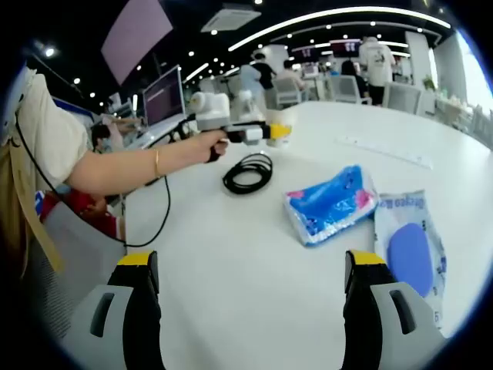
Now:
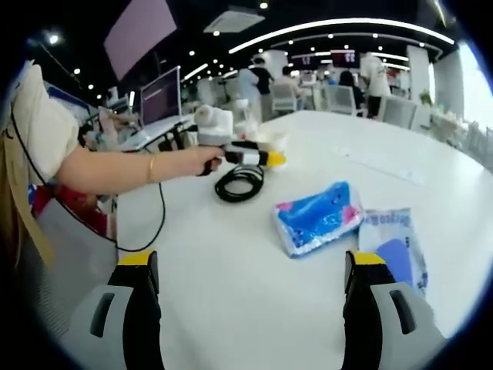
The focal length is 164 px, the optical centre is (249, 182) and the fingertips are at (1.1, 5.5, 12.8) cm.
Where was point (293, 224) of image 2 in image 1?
[305, 212]
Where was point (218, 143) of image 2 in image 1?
[217, 126]
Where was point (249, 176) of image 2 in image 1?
[258, 167]
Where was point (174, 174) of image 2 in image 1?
[180, 165]
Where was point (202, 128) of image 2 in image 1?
[199, 114]
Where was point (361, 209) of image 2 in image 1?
[375, 193]
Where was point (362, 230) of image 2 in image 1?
[377, 215]
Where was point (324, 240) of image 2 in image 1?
[339, 226]
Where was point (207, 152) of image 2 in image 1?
[210, 137]
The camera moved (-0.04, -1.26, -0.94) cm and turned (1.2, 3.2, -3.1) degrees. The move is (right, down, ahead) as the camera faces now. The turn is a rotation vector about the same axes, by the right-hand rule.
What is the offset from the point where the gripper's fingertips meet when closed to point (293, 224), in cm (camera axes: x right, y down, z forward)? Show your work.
In image 1: (305, 212)
Lens distortion: small
With the camera's turn undone = (305, 212) rotated by (-1.2, -3.2, 3.1) degrees = (293, 218)
Parallax in y = 218 - 224 = -6 px, too small to triangulate
Depth ≈ 21.9 cm
Right of the camera ≈ 6.1 cm
Down from the camera ≈ 6.0 cm
From the fingertips = (right, down, depth) - fingertips = (6.1, 6.0, 21.9) - (1.1, 5.5, 12.8) = (5.0, 0.5, 9.1) cm
Is that point where the fingertips would close? no
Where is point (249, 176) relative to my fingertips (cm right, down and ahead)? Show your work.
In image 1: (258, 167)
Lens distortion: small
With the camera's turn undone = (258, 167) rotated by (-1.2, -3.2, 3.1) degrees = (250, 171)
Parallax in y = 171 - 176 = -5 px, too small to triangulate
Depth ≈ 37.9 cm
Right of the camera ≈ 0.0 cm
Down from the camera ≈ -1.2 cm
From the fingertips = (right, down, depth) - fingertips = (0.0, -1.2, 37.9) - (1.1, 5.5, 12.8) = (-1.1, -6.7, 25.1) cm
Is that point where the fingertips would close? no
